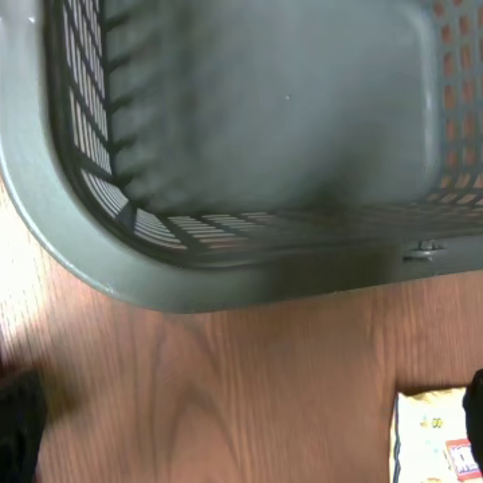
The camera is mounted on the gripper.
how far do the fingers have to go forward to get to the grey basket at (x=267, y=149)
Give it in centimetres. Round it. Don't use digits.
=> Thirty-six centimetres
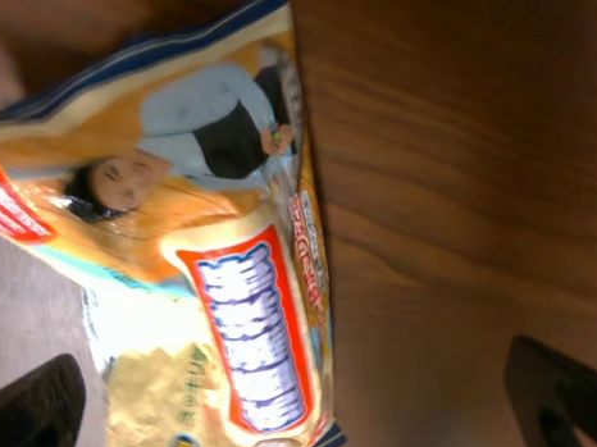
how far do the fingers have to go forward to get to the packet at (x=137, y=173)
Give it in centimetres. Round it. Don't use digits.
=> Four centimetres
